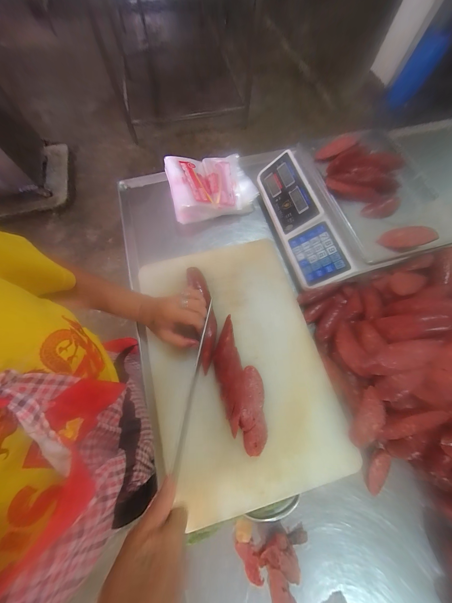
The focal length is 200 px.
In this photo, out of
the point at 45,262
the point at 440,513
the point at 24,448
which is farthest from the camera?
the point at 440,513

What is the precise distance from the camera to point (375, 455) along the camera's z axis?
1.038 feet

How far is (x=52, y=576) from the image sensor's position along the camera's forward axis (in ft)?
0.41

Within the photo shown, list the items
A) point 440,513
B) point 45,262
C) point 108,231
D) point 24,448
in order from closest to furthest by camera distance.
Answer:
point 24,448 → point 45,262 → point 440,513 → point 108,231

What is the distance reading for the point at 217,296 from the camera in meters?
0.39

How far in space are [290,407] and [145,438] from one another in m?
0.23

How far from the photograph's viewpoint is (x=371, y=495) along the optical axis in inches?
12.15

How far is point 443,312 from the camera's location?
0.30m

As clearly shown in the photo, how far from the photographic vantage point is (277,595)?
27.0 centimetres

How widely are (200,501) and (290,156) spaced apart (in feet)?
2.20

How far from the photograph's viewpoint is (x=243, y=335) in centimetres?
37.1

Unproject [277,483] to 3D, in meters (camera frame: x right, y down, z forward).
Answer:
(0.077, 0.273, 0.295)

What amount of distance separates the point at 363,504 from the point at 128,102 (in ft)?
7.54

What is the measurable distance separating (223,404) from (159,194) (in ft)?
1.74

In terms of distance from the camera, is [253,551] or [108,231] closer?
[253,551]

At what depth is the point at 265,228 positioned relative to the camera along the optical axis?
48.8cm

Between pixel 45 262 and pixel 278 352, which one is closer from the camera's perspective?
pixel 45 262

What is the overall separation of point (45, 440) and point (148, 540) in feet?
0.50

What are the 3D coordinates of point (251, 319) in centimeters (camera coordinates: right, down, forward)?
(4.9, 3.5, 38.0)

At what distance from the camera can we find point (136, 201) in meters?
0.53

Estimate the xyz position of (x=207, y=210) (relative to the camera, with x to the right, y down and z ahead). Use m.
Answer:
(-0.042, -0.208, 0.450)

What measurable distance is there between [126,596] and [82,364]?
19.3 centimetres
